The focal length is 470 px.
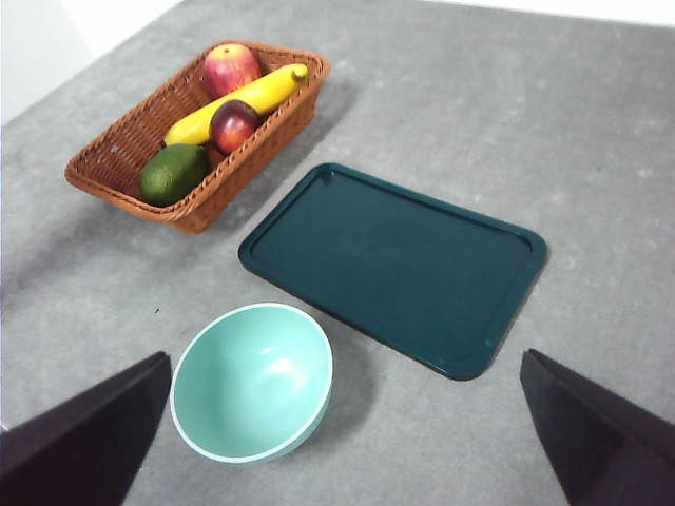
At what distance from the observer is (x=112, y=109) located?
27.60 inches

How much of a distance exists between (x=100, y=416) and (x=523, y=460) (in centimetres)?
31.3

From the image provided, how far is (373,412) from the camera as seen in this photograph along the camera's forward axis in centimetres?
36.8

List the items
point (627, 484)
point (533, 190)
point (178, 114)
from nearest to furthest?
point (627, 484) < point (533, 190) < point (178, 114)

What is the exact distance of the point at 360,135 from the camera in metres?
0.57

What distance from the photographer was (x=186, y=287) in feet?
1.55

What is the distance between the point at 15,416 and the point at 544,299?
46.8cm

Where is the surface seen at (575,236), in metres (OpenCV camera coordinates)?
(0.209, -0.014, 0.435)

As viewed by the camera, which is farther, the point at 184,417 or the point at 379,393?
the point at 379,393

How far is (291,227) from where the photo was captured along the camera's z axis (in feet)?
1.62

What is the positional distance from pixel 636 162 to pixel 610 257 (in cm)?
12.6

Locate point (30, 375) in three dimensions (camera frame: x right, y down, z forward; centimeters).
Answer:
(-29.1, 11.5, 44.0)

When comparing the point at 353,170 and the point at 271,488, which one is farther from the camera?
the point at 353,170

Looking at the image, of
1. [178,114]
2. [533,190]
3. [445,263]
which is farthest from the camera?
[178,114]

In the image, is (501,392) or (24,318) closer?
(501,392)

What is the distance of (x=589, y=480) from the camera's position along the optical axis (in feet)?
0.31

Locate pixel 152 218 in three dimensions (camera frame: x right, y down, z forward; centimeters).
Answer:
(-18.8, -3.2, 46.2)

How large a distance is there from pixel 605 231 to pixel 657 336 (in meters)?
0.11

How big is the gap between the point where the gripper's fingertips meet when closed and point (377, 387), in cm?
27.0

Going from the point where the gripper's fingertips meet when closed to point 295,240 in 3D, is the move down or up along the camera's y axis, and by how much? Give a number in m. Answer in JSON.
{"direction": "up", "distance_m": 0.040}

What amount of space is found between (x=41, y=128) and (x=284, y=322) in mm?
565

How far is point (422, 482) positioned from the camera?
33.3 cm

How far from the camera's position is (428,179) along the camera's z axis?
1.669ft

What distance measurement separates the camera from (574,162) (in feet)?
1.60

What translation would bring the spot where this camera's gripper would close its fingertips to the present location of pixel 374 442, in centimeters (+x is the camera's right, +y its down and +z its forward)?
(2.0, 11.2, 23.2)

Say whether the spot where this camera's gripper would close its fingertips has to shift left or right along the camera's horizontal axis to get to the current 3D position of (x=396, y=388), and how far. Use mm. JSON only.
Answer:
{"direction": "right", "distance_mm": 39}

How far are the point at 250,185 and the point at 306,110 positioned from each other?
0.12 m
